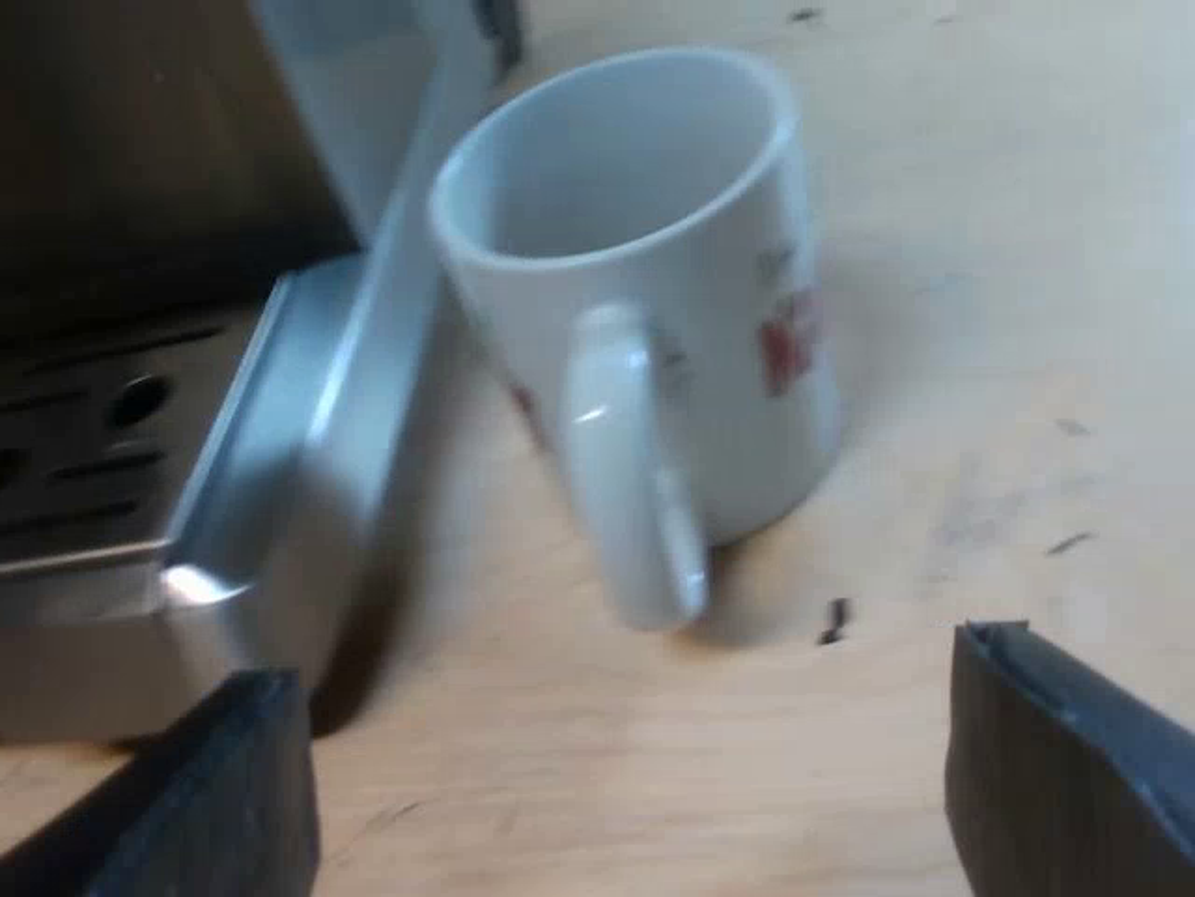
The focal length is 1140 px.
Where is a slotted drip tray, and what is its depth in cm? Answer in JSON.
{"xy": [109, 406], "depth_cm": 30.8}
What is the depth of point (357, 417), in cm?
30.2
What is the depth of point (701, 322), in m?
0.24
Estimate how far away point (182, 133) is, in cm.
31.4
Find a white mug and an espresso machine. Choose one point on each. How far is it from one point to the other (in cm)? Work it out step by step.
White mug: at (620, 219), depth ≈ 30.0 cm
Espresso machine: at (221, 275), depth ≈ 33.9 cm
Offset in the image plane ≈ 11.8 cm
Depth offset = 33.9 − 30.0 = 3.9 cm
Distance = √(offset in the image plane² + depth offset²) = √(11.8² + 3.9²) = 12.4 cm
